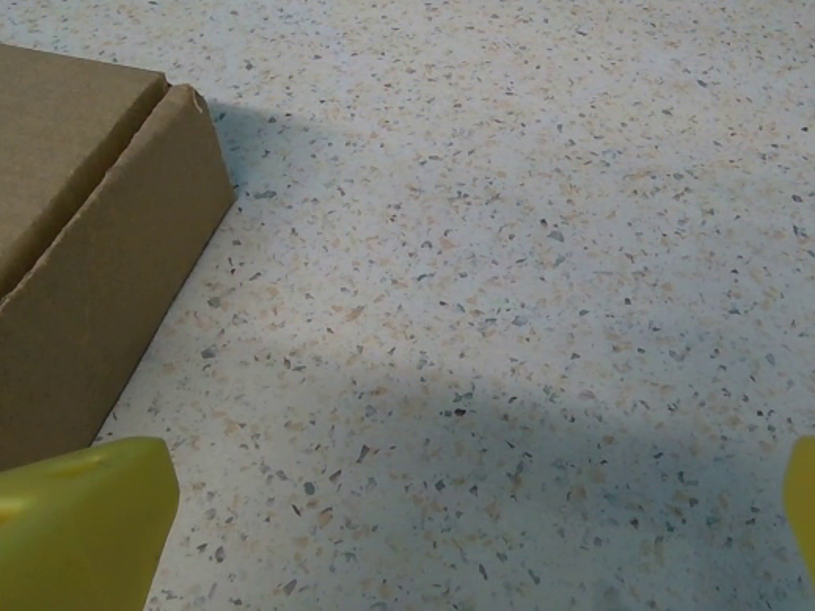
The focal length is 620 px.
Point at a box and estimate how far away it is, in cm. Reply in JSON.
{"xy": [98, 190], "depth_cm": 14.7}
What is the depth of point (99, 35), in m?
0.267
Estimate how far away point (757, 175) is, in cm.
22.6
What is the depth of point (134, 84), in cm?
16.6
